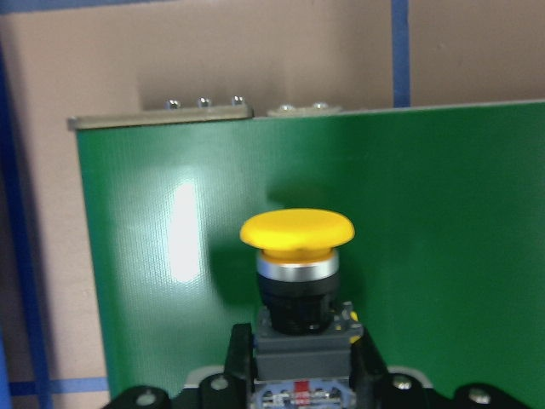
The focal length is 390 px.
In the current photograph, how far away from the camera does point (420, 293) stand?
180mm

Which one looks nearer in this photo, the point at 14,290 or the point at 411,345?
the point at 411,345

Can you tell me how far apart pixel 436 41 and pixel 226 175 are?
0.153 meters

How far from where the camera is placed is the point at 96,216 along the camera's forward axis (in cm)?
17.6

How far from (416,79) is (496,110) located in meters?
0.074

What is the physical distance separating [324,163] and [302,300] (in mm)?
65

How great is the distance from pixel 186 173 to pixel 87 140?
4.5cm

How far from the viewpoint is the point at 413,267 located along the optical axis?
178mm

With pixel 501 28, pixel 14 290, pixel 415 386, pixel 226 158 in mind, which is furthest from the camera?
pixel 14 290

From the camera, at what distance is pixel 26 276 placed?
253 mm

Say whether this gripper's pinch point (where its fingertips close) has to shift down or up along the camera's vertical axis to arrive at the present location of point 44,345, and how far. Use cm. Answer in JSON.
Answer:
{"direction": "down", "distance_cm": 3.4}

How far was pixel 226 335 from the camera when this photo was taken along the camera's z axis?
18.3cm

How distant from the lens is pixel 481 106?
168 mm

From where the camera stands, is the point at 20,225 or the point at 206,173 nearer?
the point at 206,173

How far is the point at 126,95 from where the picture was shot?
235 mm

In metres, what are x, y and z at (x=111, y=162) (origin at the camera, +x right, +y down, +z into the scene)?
(-0.071, -0.019, 0.172)

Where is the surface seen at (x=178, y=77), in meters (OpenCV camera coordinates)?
(-0.057, -0.076, 0.233)

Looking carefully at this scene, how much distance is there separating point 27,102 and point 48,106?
13 millimetres

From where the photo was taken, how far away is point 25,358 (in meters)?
0.260

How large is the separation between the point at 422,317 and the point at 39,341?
239 millimetres

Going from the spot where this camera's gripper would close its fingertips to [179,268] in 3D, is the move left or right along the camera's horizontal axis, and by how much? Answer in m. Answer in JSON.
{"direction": "left", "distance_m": 0.056}

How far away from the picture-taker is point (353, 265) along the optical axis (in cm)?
17.8

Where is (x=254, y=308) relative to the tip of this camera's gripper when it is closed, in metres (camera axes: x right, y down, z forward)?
(-0.022, -0.011, 0.021)

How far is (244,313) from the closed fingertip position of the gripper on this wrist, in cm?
3.5

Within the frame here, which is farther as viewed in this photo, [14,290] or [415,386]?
[14,290]

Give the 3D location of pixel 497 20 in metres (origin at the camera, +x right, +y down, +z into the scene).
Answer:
(0.129, -0.108, 0.228)

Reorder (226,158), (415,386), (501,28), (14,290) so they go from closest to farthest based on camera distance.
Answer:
(415,386) < (226,158) < (501,28) < (14,290)
